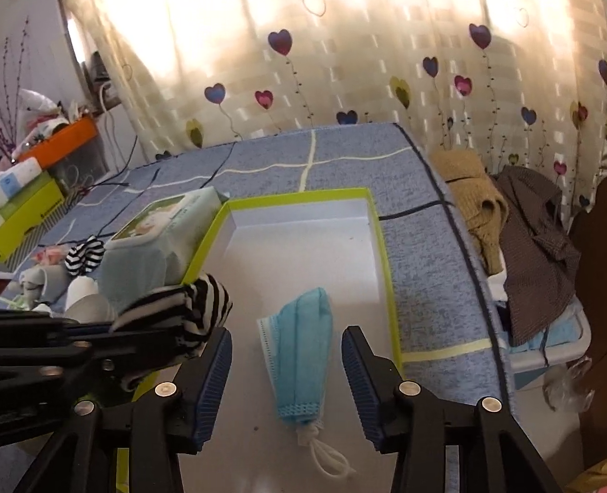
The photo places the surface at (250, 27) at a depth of 495 millimetres.
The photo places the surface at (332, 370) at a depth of 171 millimetres.
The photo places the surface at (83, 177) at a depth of 683 millimetres.
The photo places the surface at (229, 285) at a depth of 248 millimetres.
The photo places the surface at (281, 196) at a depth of 293 millimetres.
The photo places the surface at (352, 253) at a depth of 255 millimetres.
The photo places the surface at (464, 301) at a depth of 181 millimetres.
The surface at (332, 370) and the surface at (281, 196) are 184 millimetres apart.
